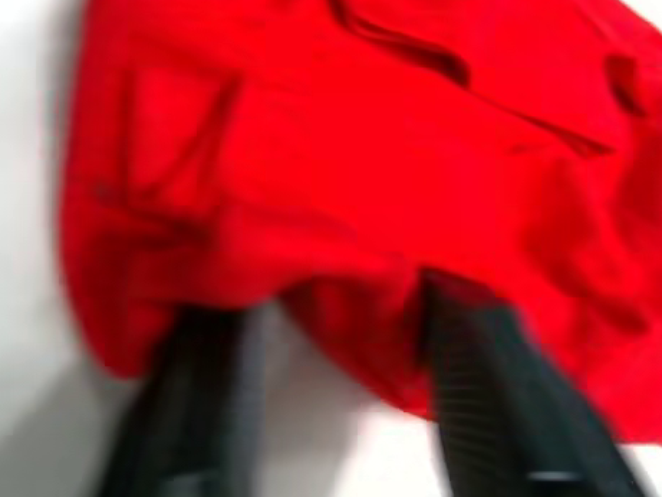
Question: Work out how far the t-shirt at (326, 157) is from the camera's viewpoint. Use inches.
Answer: That's 4.1 inches.

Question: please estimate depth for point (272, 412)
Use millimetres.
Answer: I'd estimate 93 millimetres.

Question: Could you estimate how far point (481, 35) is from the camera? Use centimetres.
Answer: Point (481, 35) sits about 14.4 centimetres away.

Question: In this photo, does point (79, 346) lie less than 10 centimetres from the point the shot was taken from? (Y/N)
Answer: Y

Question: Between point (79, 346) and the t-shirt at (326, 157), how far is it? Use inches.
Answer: It's about 2.1 inches.

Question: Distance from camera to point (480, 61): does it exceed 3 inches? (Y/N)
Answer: Y

